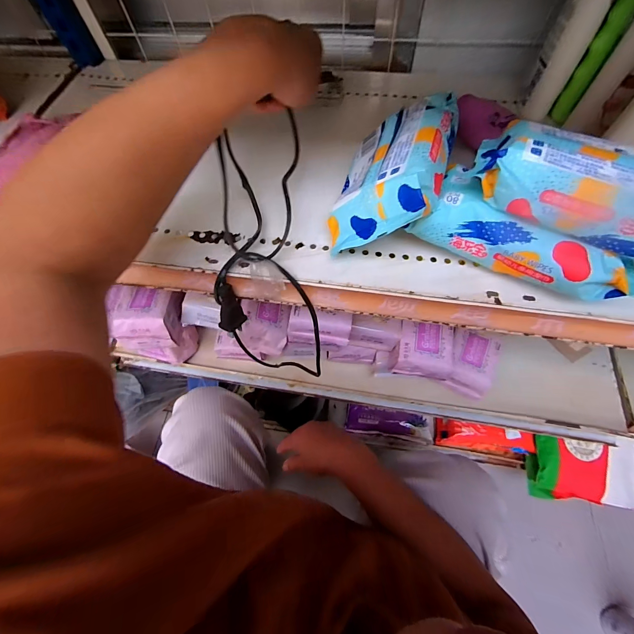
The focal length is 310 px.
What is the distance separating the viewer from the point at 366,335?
449 mm

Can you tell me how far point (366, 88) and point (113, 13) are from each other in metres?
0.411

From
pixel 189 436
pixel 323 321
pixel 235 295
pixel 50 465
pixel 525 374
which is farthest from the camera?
pixel 525 374

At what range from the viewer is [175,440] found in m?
0.473

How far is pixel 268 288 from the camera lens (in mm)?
286

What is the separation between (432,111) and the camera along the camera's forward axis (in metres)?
0.274

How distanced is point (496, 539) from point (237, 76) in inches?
22.06

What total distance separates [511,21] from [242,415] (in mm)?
647

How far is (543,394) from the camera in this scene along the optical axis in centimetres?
51.4

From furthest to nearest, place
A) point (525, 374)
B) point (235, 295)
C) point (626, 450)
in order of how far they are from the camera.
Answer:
point (626, 450) → point (525, 374) → point (235, 295)

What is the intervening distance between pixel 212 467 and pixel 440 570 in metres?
0.324

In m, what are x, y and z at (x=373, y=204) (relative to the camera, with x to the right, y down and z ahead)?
(0.044, -0.087, 0.241)

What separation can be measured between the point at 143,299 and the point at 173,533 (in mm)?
368

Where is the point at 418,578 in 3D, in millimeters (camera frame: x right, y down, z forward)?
(90, 232, 276)

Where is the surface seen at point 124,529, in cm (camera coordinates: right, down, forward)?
(-8.6, 9.5, 13.9)

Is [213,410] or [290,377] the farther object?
[290,377]

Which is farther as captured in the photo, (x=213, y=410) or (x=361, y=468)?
(x=213, y=410)

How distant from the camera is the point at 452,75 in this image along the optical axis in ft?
1.474

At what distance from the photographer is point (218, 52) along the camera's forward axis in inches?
8.26

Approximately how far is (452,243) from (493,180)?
5.2cm

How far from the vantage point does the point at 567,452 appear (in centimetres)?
69.6

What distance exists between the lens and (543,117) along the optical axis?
1.199 feet

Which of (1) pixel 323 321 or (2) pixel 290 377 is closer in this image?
(1) pixel 323 321
